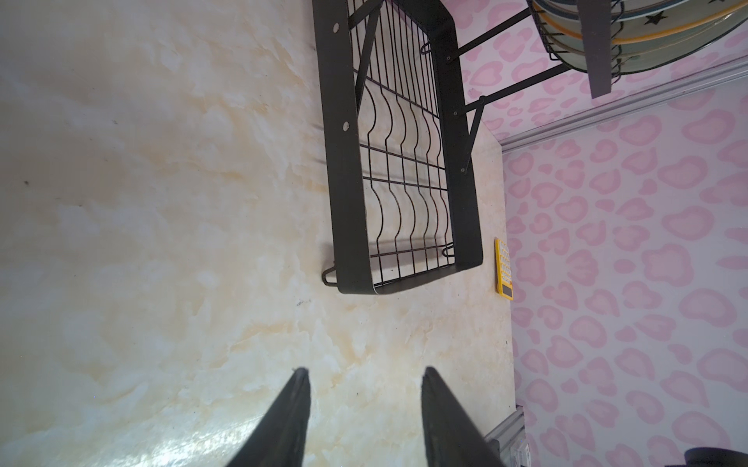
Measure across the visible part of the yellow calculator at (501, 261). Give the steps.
Real span ≈ 14.0 cm
Edges: (500, 240), (505, 297)
Span in pixels = √((505 − 500)² + (297 − 240)²) = 57 px
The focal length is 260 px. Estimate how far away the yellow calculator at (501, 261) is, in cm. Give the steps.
Depth = focal length × real span / span in pixels = 260 × 14.0 / 57 = 63.9 cm
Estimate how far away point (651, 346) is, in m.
0.580
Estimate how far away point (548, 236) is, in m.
0.750
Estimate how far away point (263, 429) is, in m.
0.066
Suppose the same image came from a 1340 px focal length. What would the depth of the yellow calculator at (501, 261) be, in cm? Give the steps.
Depth = focal length × real span / span in pixels = 1340 × 14.0 / 57 = 329.1 cm
